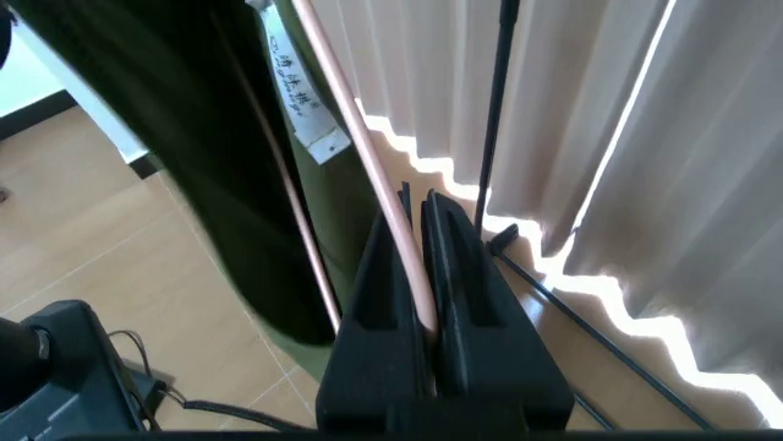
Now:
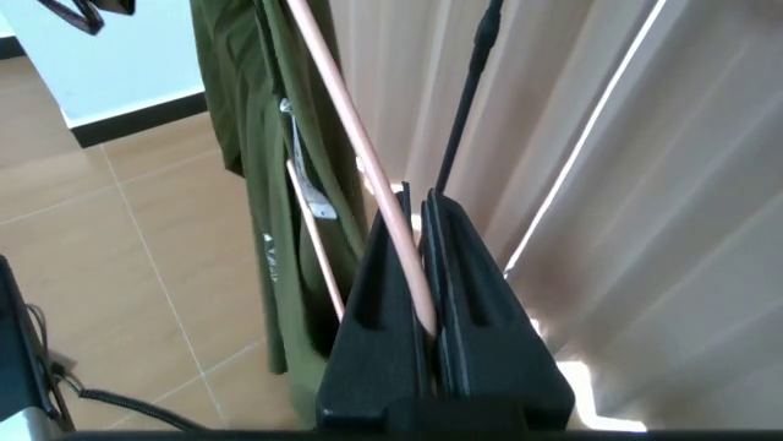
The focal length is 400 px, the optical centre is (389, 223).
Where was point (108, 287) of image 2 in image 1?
[188, 305]
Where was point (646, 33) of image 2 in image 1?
out of view
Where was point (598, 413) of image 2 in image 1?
[700, 368]
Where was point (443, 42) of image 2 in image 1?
[466, 1]
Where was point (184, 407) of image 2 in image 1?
[275, 408]
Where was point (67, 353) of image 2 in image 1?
[166, 370]
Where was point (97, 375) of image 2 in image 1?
[195, 387]
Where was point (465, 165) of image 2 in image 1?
[511, 129]
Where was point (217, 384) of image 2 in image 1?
[301, 383]
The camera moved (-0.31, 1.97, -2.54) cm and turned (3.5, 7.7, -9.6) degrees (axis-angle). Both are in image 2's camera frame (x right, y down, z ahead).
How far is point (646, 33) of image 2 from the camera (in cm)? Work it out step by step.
In image 1: out of view, so can't triangulate
Depth by eye ≈ 54.3 cm
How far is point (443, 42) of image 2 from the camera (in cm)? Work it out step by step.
In image 1: (466, 1)
Lens distortion: small
Without the rotation = (466, 1) rotated by (-3.5, -7.7, 9.6) degrees = (442, 47)
Disparity in y = 47 − 42 = 5 px, too small to triangulate
Depth by eye ≈ 82.7 cm
